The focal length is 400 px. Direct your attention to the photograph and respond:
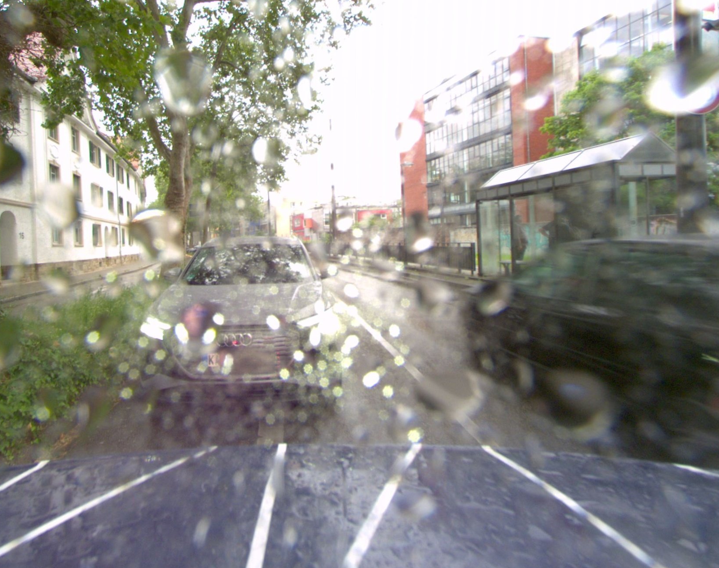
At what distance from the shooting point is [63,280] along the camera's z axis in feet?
59.8

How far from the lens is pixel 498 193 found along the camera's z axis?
11544mm

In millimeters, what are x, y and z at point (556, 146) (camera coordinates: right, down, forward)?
(13382, -9766, 30439)

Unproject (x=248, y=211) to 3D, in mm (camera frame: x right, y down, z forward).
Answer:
(-22565, -14223, 75095)

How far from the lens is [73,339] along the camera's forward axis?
5304mm

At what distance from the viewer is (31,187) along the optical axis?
16683mm

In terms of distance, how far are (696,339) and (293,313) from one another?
274 cm

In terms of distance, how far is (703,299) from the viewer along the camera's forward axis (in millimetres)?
2746

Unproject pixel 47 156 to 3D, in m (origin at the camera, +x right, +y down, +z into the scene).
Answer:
(-16.66, -6.66, 17.88)

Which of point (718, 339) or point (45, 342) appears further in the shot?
point (45, 342)

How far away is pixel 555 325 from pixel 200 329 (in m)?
2.94

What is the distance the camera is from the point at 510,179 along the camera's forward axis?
11783 mm

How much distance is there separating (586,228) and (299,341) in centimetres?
809

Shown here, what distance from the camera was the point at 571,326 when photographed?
3.56m

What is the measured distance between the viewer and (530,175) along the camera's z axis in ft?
37.0

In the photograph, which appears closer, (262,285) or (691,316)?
(691,316)

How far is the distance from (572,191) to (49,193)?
22.9 metres

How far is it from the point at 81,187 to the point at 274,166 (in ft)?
48.3

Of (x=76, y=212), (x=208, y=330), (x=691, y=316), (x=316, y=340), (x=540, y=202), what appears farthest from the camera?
(x=76, y=212)

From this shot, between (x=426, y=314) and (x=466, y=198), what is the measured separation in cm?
3578

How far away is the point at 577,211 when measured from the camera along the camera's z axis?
9374mm

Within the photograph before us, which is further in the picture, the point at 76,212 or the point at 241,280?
the point at 76,212

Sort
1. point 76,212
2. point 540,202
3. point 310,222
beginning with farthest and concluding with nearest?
point 310,222
point 76,212
point 540,202
